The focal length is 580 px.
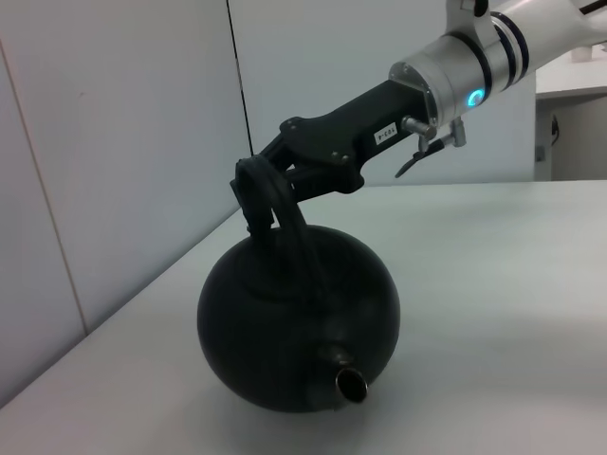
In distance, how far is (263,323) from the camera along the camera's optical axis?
34.4cm

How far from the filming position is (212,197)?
0.783 metres

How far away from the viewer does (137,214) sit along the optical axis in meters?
0.630

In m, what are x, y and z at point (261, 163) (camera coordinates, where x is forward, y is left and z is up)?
(0.349, 0.022, 0.040)

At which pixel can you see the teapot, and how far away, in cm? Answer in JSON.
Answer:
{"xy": [299, 327], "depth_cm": 33.9}

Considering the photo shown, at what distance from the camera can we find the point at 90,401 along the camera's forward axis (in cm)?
45.0

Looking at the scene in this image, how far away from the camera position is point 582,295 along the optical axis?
490 millimetres

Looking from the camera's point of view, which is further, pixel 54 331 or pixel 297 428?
pixel 54 331

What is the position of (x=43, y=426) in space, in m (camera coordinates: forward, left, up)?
(0.429, 0.186, -0.145)

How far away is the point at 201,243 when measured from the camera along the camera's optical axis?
0.737 m

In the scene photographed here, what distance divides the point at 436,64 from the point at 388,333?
176 millimetres

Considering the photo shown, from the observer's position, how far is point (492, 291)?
51.6cm

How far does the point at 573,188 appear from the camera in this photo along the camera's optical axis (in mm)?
726

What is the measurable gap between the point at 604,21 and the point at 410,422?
300 millimetres

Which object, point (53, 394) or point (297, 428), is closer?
point (297, 428)

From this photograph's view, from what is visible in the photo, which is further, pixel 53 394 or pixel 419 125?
pixel 53 394

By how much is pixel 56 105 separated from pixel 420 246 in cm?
38.8

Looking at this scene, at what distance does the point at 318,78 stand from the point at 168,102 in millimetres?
235
